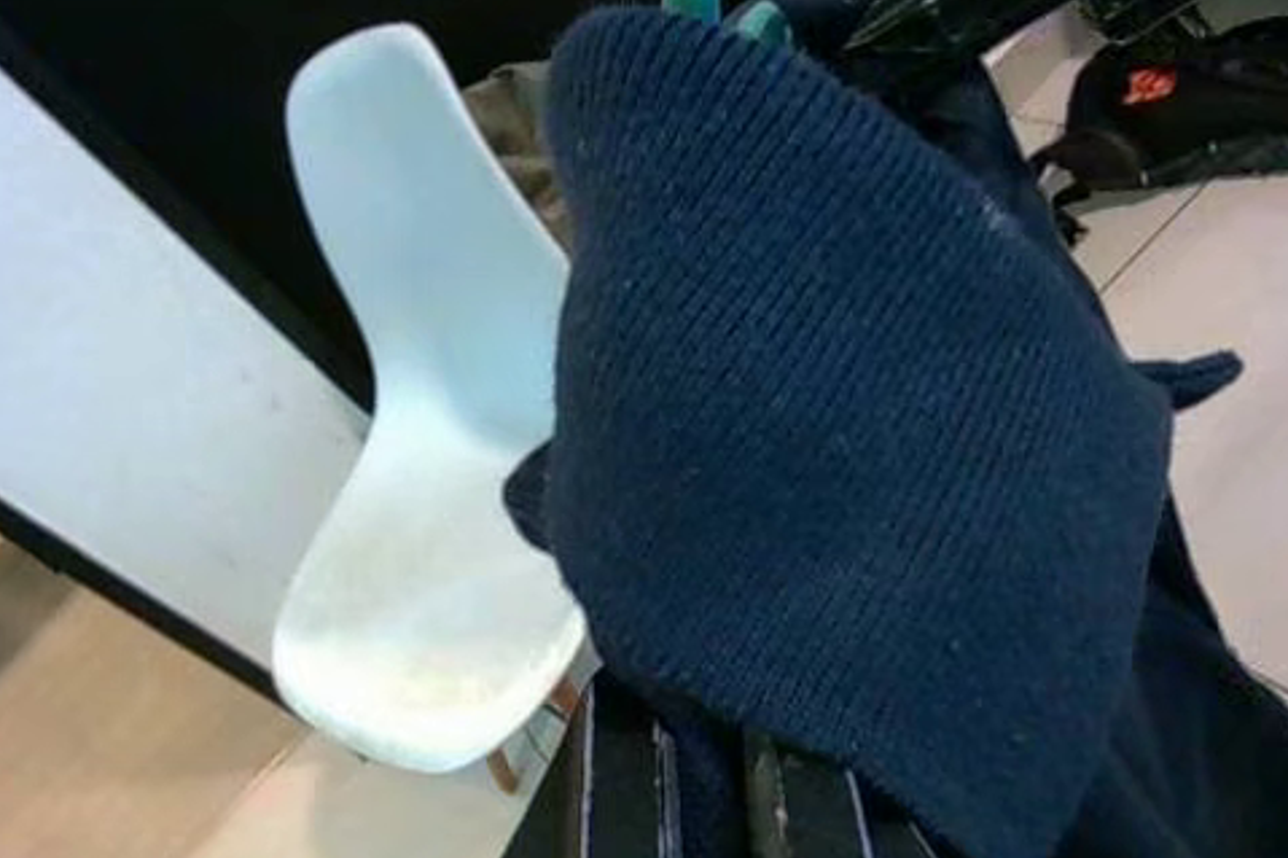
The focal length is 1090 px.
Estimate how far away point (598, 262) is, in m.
0.09
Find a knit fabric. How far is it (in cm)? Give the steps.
Location: (859, 490)
Edge pixels: (668, 687), (966, 176)
Apparent size = √((966 − 668)² + (687 − 176)²) = 592 px
Actual size ≈ 4.8 cm
Depth = focal length × actual size / apparent size = 1090 × 4.8 / 592 = 8.8 cm
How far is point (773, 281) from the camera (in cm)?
8.7
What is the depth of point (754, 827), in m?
0.08
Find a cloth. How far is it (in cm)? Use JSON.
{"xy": [797, 289], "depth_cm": 8.7}
